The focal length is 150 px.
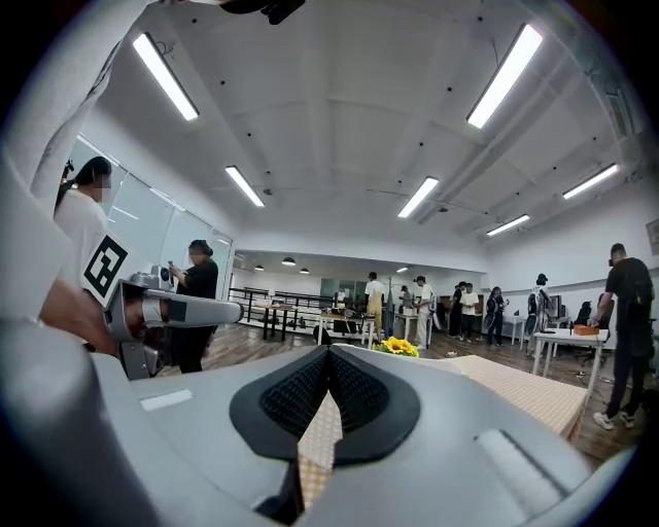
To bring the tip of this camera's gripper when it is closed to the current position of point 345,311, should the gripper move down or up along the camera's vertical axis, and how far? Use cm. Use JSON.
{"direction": "down", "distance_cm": 75.8}

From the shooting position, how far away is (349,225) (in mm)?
4075

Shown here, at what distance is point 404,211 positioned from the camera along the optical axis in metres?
2.643

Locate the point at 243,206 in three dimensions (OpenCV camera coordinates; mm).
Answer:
(-2510, -1704, 4051)

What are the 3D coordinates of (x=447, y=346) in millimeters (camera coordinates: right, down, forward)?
(2767, 1922, 2898)

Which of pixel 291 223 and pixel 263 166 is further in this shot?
pixel 291 223

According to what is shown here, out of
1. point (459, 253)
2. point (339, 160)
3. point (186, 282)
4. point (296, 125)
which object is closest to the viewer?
point (186, 282)

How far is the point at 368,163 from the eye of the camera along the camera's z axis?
2.609m

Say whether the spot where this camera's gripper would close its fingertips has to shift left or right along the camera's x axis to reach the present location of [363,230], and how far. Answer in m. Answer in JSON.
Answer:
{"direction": "right", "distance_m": 0.923}

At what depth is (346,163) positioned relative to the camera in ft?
8.854

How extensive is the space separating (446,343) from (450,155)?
161.47 inches

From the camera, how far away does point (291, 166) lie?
2864mm

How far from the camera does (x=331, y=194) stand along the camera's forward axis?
365.8 cm

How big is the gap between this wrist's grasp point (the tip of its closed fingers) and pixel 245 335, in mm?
3651

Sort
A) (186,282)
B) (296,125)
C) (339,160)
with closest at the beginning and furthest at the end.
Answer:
(186,282), (296,125), (339,160)

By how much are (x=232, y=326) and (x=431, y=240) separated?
18.833 ft

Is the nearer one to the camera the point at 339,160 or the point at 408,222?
the point at 339,160

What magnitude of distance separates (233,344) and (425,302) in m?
4.056

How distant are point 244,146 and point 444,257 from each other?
17.584 ft

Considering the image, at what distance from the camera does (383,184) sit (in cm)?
311.4

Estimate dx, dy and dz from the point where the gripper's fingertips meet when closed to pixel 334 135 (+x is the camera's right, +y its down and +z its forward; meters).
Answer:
(0.081, -2.181, 2.019)

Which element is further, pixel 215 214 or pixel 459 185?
pixel 215 214

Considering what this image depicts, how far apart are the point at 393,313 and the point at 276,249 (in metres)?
3.304

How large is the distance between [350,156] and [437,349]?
4.356 m

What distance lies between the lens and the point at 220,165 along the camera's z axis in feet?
8.710

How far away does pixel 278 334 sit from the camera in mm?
3352

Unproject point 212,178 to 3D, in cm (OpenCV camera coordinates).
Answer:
(-268.1, -197.8, 280.4)
